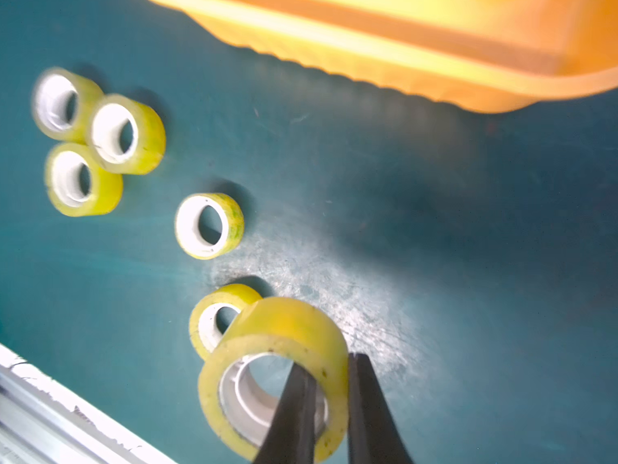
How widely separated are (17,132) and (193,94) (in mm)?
157

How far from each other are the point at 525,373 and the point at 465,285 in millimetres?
57

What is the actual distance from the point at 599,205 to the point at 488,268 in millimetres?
63

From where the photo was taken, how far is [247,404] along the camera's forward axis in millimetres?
100

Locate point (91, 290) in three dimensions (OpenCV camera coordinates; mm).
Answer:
(-168, 42, 218)

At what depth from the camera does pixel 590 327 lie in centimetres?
14.6

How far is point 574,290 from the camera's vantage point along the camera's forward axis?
146 millimetres

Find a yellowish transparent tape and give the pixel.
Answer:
(280, 327)

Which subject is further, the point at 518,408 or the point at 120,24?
the point at 120,24

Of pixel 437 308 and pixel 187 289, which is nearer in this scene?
pixel 437 308

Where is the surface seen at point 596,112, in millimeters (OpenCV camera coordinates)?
(151, -59, 137)

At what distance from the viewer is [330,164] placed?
0.17m

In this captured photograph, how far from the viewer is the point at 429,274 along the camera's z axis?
0.16 metres

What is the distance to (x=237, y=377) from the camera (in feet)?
0.32

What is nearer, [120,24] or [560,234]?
[560,234]

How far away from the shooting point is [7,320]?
23.9cm

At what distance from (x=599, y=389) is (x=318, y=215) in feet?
0.60

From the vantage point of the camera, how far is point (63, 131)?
19.3 cm
